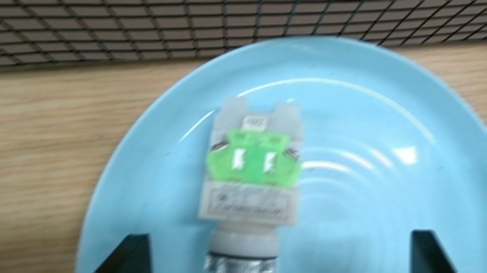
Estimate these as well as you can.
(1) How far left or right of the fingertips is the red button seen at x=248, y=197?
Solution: About 0.5 inches left, I think.
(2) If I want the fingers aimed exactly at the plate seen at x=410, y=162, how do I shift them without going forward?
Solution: Just 2.3 inches right and 0.7 inches up.
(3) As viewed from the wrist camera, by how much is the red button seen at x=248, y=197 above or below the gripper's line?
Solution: Moving 0.6 inches up aligns it.
